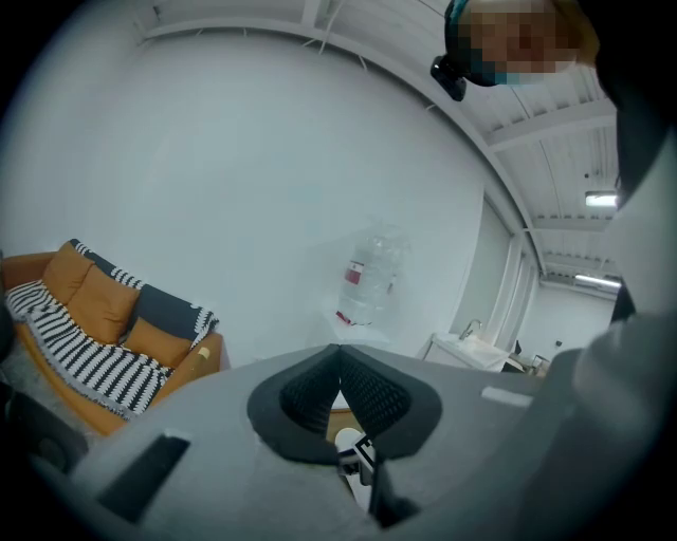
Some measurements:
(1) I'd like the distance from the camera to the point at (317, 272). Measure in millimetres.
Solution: I'd say 888 millimeters.
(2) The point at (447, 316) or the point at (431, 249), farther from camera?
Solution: The point at (447, 316), I'd say.
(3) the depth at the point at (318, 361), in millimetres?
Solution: The depth is 87 millimeters.
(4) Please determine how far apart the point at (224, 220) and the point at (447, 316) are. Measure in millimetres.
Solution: Around 1874 millimeters.
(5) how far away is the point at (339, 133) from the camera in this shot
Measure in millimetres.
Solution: Maybe 811 millimeters.
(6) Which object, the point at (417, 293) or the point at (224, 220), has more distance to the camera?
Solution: Looks like the point at (417, 293).
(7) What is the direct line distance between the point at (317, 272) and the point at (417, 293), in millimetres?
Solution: Somewhere around 766 millimeters.
